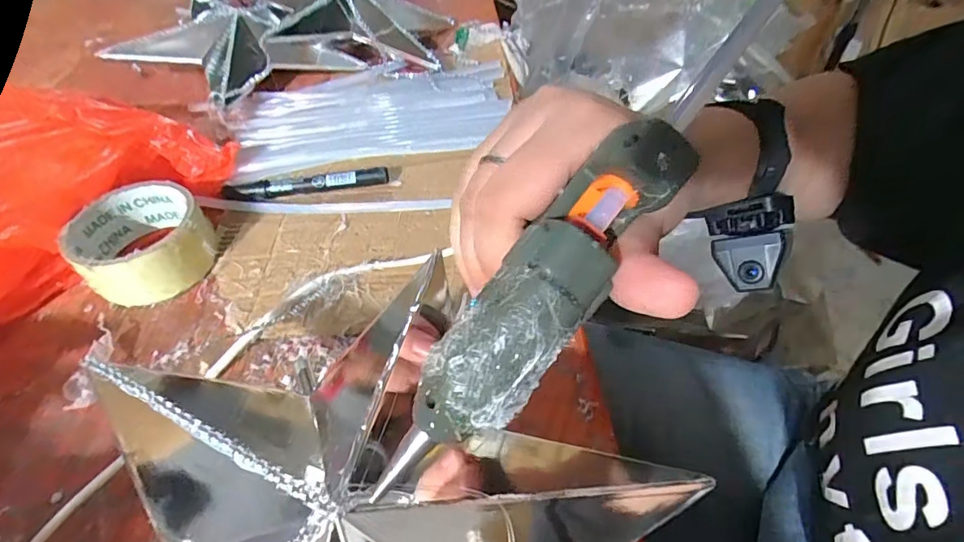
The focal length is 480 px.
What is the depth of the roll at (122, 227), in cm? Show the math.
Edges: (86, 283), (199, 205)
Actual span ≈ 9.7 cm
Span in pixels = √((199 − 86)² + (283 − 205)²) = 137 px
Distance = focal length × actual span / span in pixels = 480 × 9.7 / 137 = 34.0 cm
